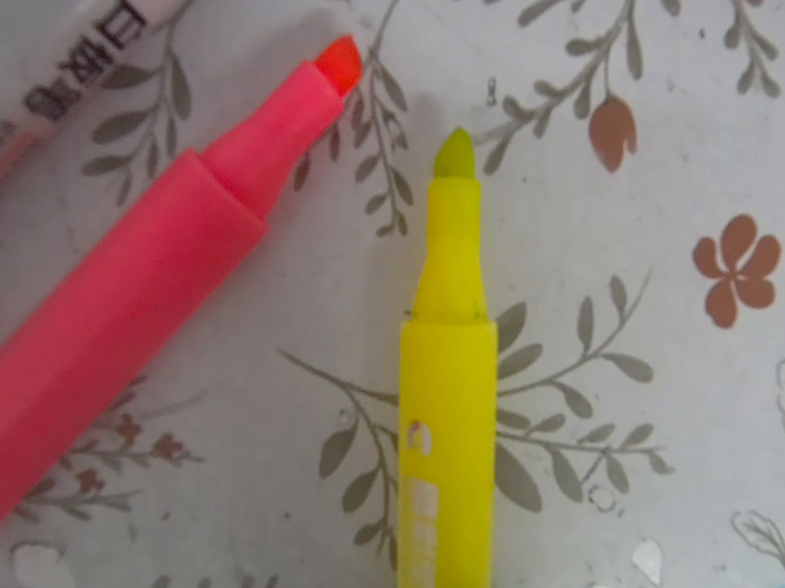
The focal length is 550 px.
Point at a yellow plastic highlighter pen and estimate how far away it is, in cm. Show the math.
Position in the image: (448, 332)
Endpoints: (400, 485), (493, 487)
Span in the image = sqrt((493 - 400)^2 + (487 - 485)^2) = 93 px
Real span: about 1.4 cm
Distance from the camera = focal length * real span / span in the image = 550 * 1.4 / 93 = 8.3 cm
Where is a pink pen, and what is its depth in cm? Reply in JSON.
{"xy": [71, 359], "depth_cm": 7.6}
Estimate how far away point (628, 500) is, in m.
0.10
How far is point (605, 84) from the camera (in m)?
0.09
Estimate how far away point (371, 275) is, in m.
0.09
